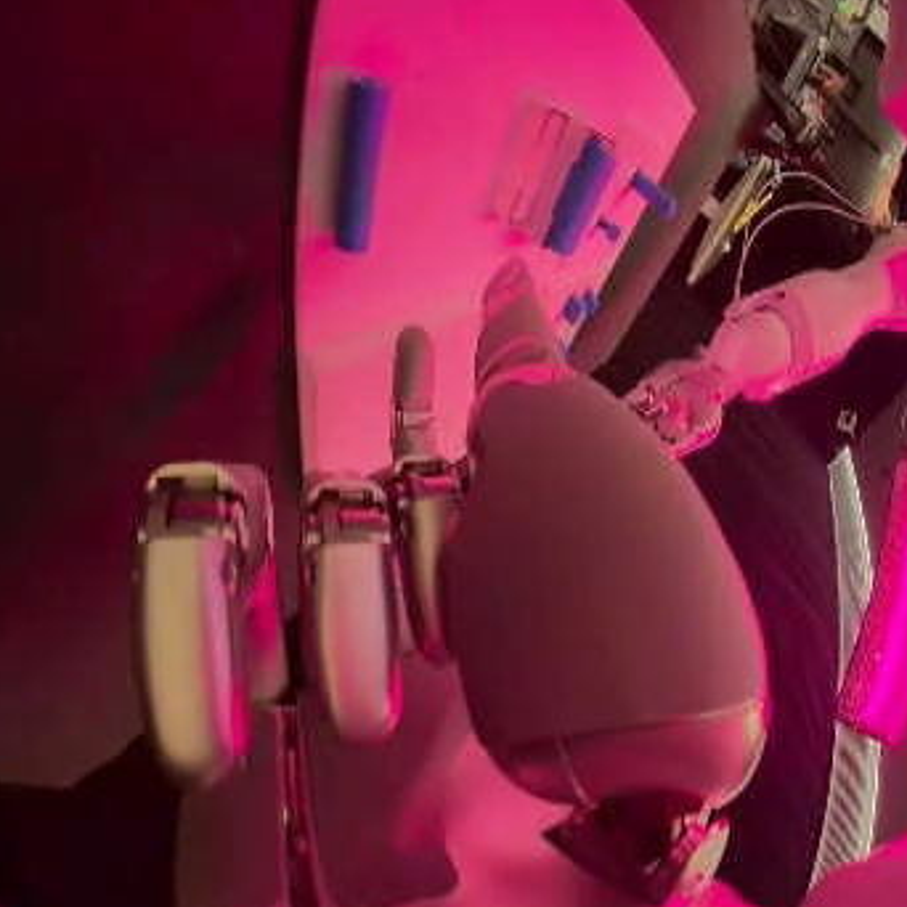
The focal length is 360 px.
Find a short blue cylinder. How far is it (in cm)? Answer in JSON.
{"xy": [367, 99], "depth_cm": 8.6}
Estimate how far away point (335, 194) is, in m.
0.115
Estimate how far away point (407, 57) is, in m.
0.098
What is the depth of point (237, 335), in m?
0.124
